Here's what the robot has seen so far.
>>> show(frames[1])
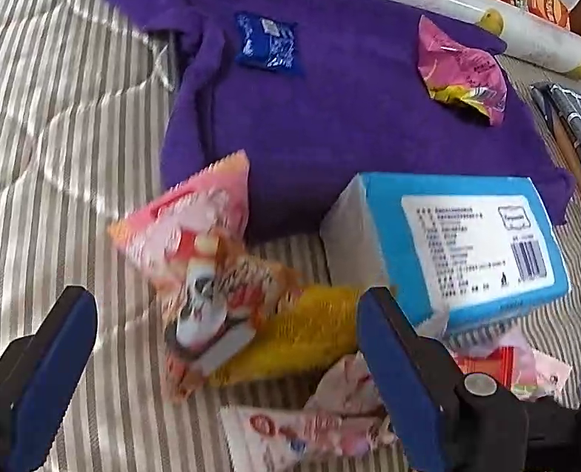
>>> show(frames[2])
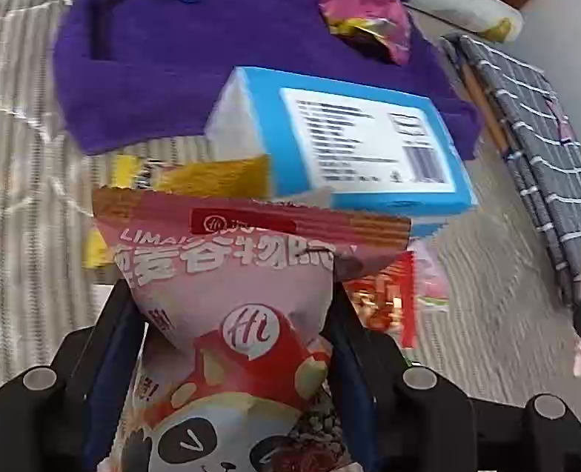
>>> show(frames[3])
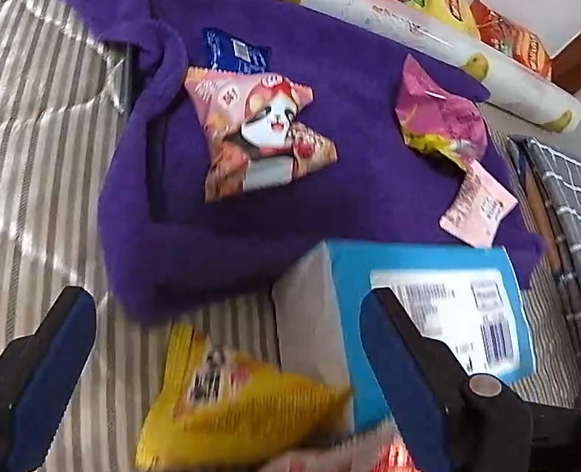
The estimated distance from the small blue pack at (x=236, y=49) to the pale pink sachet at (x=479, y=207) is 23.0 centimeters.
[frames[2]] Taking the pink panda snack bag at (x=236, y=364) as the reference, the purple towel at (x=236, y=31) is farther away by 23.5 centimeters.
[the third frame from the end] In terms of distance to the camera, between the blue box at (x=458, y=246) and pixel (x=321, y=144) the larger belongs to pixel (x=321, y=144).
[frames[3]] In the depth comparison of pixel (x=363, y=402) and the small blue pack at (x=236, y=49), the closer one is pixel (x=363, y=402).
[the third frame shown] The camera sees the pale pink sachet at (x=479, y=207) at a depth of 35.7 centimeters.
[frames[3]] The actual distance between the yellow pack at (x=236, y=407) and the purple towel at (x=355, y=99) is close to 27.0 centimeters.
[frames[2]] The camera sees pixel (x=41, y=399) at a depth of 6.7 centimeters.
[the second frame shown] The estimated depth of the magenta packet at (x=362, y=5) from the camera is 35.4 centimeters.
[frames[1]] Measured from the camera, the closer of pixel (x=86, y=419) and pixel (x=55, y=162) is pixel (x=86, y=419).
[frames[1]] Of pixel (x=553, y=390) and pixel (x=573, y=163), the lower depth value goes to pixel (x=553, y=390).
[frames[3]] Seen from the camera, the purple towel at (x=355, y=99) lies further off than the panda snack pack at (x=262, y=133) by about 14.2 centimeters.
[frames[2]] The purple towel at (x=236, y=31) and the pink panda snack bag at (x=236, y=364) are 29.8 centimeters apart.
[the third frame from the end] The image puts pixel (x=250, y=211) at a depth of 23.5 centimeters.
